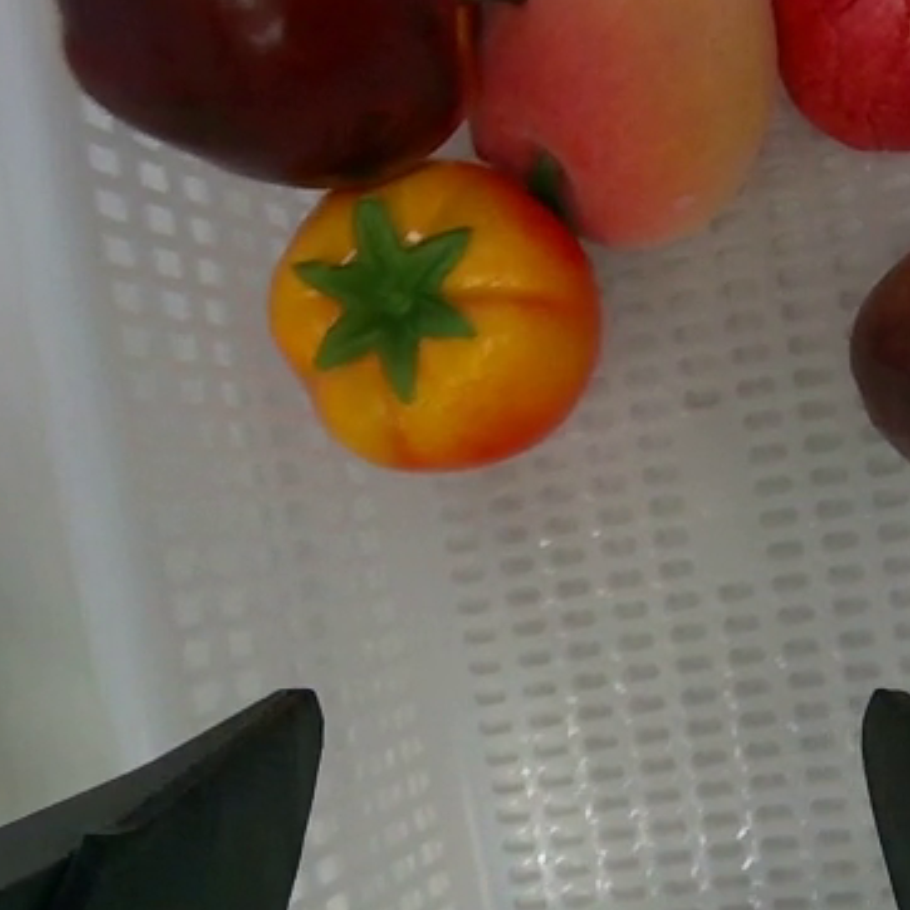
Determine the physical width of the orange-yellow tomato. -> 0.076 m
Estimate the camera's range to the orange-yellow tomato. -> 0.225 m
